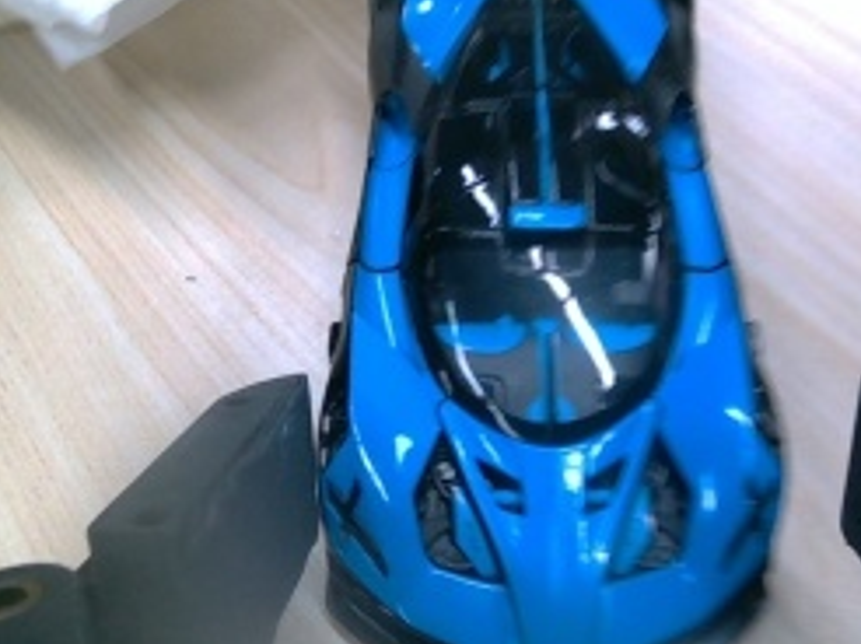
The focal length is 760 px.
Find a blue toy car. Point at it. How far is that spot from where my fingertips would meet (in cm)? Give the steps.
Where the fingertips would meet: pixel (573, 417), depth ≈ 11.2 cm
Blue toy car: pixel (554, 470), depth ≈ 10.6 cm
Ahead = object depth − fingertip depth = 10.6 − 11.2 = -0.6 cm
Right of the fingertips ≈ -0.3 cm
Down from the fingertips ≈ 0.7 cm
Straight-line distance = √(ahead² + right² + down²) = √((-0.6)² + (-0.3)² + 0.7²) = 1.0 cm
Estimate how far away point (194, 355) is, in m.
0.140
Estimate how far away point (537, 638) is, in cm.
10.0
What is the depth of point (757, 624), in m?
0.117
